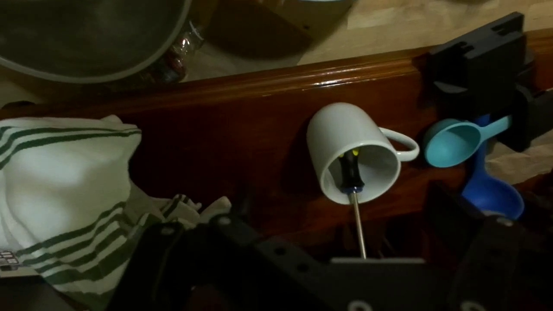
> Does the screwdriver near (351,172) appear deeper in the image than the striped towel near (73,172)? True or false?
true
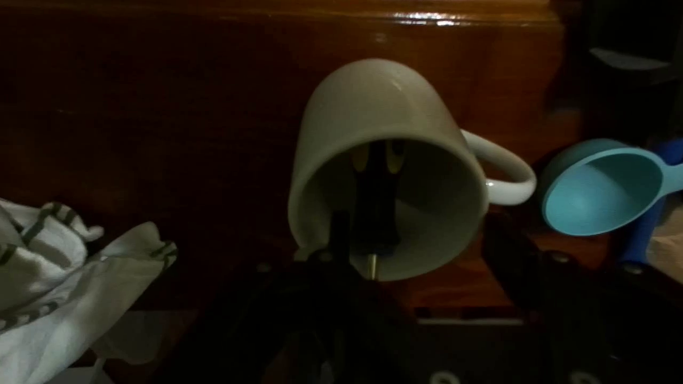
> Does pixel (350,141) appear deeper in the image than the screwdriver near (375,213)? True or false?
false
